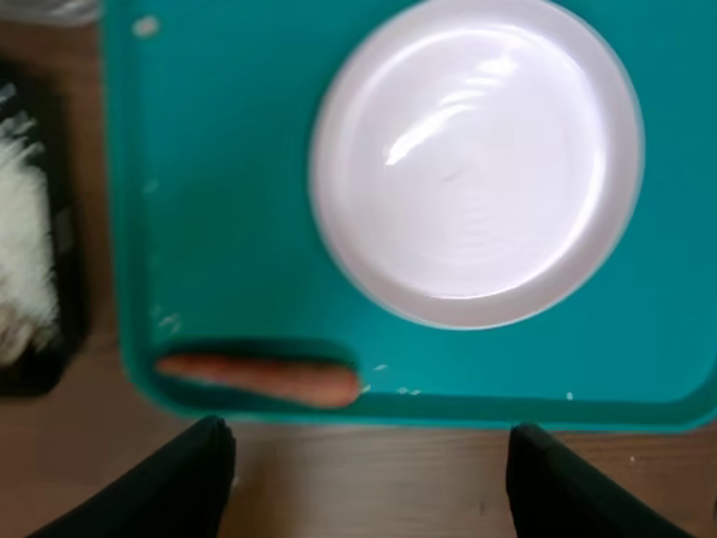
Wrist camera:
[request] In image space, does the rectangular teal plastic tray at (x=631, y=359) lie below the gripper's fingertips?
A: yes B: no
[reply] B
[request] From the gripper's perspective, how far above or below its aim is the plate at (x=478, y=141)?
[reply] 0.015 m up
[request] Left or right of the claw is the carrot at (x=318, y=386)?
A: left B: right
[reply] A
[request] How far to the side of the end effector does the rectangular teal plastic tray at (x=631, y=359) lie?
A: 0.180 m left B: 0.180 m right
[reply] B
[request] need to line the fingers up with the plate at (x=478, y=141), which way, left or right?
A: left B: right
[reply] B
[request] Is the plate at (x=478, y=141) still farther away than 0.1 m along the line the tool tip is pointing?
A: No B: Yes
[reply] B
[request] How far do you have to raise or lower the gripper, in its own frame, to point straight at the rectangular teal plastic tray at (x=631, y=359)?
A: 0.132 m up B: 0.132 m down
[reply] B
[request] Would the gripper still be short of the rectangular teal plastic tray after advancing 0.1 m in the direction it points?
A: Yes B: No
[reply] A
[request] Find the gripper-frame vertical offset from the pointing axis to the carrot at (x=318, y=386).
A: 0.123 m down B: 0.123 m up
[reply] A
